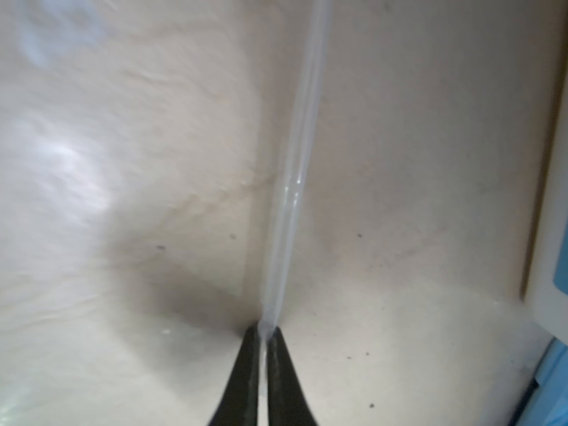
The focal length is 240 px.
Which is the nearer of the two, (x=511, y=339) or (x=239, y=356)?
(x=239, y=356)

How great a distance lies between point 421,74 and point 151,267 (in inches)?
4.15

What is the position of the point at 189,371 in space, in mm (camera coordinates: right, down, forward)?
(-40, 61, 97)

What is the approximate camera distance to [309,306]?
106mm

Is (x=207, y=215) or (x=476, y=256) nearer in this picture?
(x=207, y=215)

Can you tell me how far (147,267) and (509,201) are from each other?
161mm

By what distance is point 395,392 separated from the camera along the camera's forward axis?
16.5 centimetres

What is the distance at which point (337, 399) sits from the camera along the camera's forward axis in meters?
0.145

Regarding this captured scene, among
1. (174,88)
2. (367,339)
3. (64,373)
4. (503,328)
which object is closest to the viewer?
(174,88)

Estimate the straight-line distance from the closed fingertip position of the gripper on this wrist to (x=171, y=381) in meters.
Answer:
0.041

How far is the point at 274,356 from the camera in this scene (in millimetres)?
79

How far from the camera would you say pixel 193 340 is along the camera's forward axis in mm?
92

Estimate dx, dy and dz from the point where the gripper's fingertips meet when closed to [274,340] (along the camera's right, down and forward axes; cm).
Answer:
(0.5, -0.6, -1.0)

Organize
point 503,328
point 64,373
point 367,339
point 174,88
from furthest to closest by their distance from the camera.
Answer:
point 503,328 > point 367,339 > point 64,373 > point 174,88

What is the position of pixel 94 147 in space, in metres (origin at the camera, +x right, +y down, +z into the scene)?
(-0.048, -0.016, 0.056)

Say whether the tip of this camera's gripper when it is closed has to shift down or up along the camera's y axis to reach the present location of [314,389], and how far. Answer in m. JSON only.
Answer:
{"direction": "down", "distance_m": 0.041}

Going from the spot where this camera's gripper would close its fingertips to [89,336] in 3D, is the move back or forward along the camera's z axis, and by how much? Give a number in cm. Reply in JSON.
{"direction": "back", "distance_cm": 1.9}

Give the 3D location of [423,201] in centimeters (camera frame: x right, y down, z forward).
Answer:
(5.7, -0.5, 10.4)

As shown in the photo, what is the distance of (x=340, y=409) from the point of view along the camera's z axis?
0.151 meters

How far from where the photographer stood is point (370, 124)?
0.081m

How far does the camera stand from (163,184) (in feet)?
0.215

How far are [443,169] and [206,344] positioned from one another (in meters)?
0.115

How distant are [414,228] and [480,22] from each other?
0.070m

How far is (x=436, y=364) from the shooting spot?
0.168 metres

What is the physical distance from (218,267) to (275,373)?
3.5cm

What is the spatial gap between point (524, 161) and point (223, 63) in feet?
0.442

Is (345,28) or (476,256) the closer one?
(345,28)
